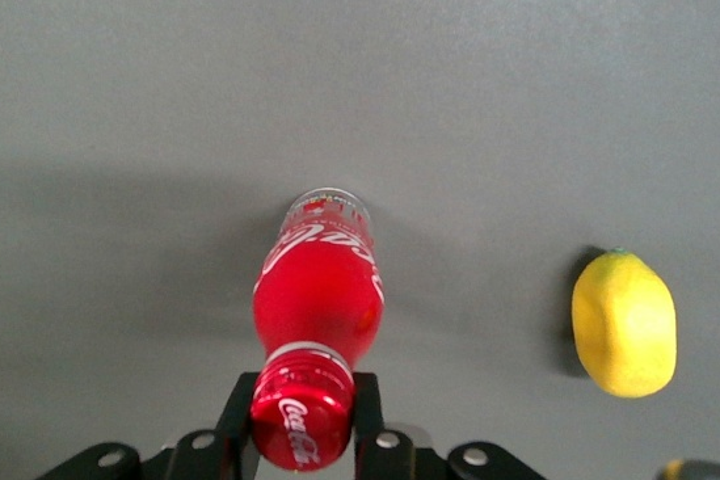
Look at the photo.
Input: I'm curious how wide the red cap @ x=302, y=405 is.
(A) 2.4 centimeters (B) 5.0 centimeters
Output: A
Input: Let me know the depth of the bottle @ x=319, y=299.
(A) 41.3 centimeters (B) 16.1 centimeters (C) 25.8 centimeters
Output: B
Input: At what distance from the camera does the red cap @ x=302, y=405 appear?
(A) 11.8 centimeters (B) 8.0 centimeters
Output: A
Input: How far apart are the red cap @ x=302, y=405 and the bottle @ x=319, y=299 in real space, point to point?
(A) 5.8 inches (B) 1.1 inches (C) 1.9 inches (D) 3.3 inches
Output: C
